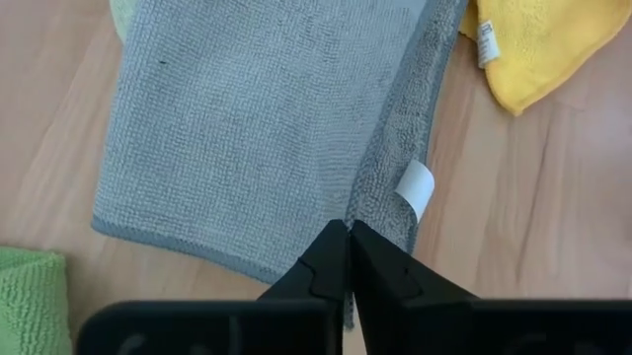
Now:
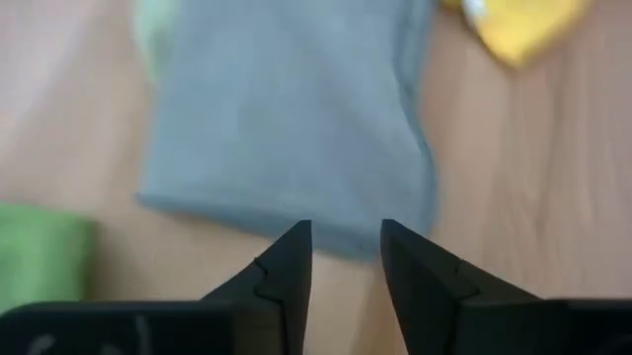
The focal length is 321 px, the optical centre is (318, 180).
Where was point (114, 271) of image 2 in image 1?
hidden
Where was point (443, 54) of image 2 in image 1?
[453, 92]
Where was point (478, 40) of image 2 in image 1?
[484, 82]
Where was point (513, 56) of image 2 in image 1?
[515, 107]
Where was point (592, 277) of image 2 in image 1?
hidden
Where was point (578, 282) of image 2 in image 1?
hidden
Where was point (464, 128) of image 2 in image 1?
[466, 172]
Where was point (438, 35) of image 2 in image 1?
[450, 70]
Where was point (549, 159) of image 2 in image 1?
[529, 206]
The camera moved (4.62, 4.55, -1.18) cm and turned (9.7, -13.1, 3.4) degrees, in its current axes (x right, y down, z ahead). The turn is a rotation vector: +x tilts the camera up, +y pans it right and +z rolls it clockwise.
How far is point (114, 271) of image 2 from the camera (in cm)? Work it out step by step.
Match in image 1: hidden, so can't triangulate
Estimated depth ≈ 16.5 cm
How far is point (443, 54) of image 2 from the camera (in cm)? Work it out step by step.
Match in image 1: (453, 92)
Lens distortion: small
Corrected for the turn = (453, 92) rotated by (-9.7, 13.1, -3.4) degrees = (539, 130)
Shift in x = 539 − 443 = 96 px
Pixels from centre = 539 − 318 = 221 px
Depth = (focal length × move right − pixels from centre × move ahead) / shift = (321 × 4.62 − 221 × (-1.18)) / 96 = (1483.02 − (-260.78)) / 96 = 1743.8 / 96 = 18.2 cm
